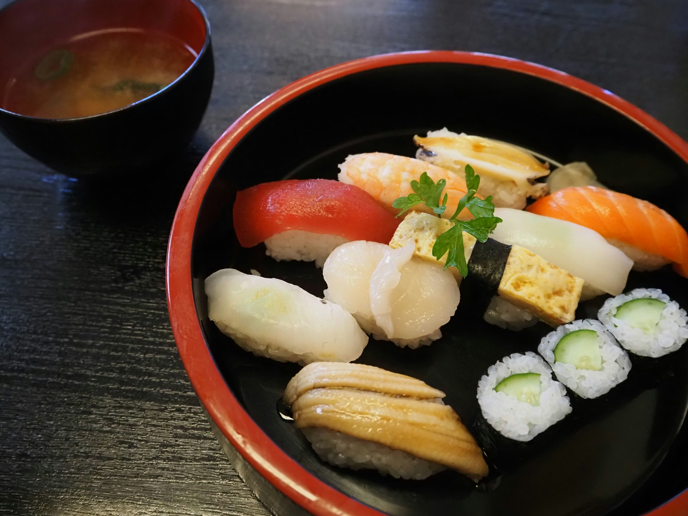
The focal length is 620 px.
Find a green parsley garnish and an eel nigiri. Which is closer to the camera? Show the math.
Green parsley garnish: pixel (460, 226), depth ≈ 23.5 cm
Eel nigiri: pixel (380, 422), depth ≈ 20.3 cm
Depths: 20.3 < 23.5
Answer: eel nigiri
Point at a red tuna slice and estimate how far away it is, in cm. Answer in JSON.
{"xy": [309, 212], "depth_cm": 25.4}
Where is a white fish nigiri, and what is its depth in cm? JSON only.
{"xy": [282, 320], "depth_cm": 23.0}
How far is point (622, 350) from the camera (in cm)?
22.8
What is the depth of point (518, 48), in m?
0.36
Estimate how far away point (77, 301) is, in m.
0.26
